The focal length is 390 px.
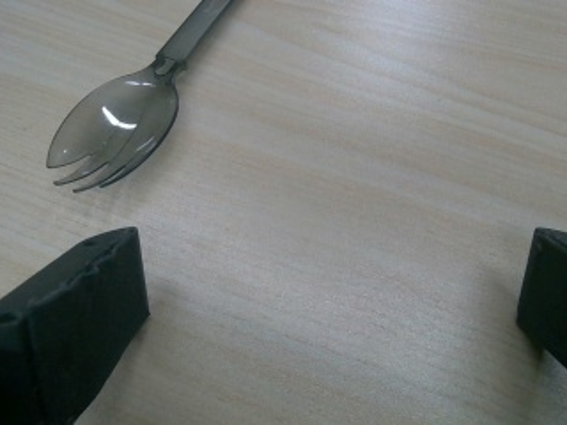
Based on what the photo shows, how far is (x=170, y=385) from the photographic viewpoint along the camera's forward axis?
9.2 cm

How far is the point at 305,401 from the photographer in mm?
90

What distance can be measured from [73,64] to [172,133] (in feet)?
0.166

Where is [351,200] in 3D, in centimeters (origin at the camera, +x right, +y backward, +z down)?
(2.0, -11.3, -0.3)

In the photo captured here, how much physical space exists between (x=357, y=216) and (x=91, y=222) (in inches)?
3.01

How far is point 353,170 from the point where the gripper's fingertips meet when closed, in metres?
0.022

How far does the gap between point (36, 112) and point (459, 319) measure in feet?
0.477

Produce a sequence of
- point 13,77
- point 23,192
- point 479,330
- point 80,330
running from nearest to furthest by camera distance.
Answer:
point 80,330 → point 479,330 → point 23,192 → point 13,77

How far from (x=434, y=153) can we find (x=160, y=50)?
0.097 m

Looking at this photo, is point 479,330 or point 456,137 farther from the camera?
point 456,137

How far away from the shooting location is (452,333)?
96 mm

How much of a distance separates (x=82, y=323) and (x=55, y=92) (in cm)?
10.3

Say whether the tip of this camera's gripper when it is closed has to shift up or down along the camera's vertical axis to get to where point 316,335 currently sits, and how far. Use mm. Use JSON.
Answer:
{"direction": "down", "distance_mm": 25}

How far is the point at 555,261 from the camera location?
71mm

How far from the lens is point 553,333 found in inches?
2.89

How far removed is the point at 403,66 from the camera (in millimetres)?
137

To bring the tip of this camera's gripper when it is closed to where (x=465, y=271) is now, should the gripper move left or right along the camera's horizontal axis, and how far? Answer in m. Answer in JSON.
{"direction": "right", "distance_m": 0.037}

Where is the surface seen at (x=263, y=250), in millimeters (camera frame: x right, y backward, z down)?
(-6, -107, 11)

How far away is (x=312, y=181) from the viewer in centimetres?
11.6

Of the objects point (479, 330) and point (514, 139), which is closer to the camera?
point (479, 330)

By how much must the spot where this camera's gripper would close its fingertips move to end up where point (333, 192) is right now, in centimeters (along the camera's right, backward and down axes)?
(0.3, -0.3, -1.3)

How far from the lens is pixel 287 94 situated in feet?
0.432

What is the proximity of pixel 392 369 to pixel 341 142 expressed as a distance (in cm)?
6.8

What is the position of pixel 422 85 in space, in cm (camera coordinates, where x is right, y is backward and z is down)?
(4.9, -13.3, -4.4)

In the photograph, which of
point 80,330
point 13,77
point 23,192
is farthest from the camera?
point 13,77

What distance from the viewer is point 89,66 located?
0.139 m
